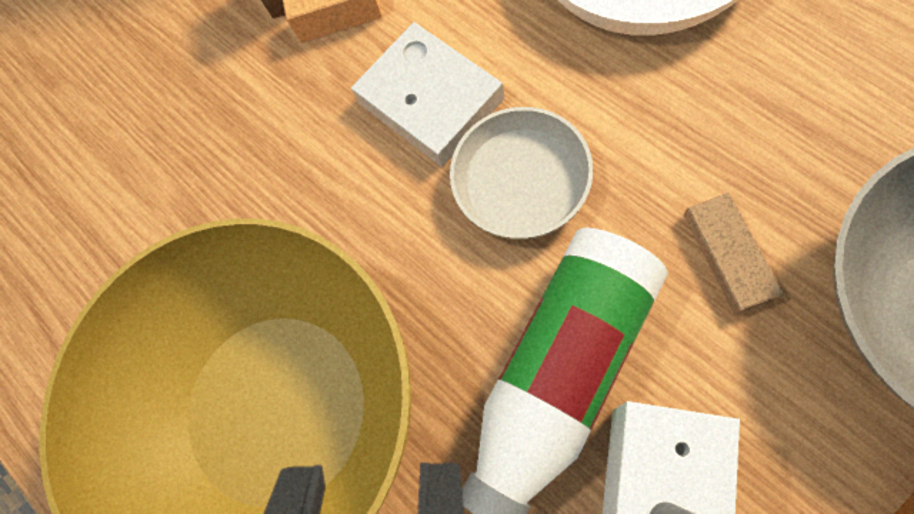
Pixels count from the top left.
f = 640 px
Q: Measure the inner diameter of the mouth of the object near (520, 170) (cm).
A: 7 cm.
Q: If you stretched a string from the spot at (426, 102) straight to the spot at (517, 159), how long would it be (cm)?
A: 6 cm.
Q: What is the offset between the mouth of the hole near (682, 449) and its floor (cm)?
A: 1 cm.
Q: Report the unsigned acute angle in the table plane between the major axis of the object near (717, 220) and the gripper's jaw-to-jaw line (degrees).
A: 72 deg.
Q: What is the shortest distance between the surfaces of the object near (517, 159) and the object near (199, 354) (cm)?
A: 7 cm.
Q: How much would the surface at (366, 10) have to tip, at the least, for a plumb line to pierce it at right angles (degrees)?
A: 90 deg.
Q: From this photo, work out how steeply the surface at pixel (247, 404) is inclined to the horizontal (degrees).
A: 0 deg.
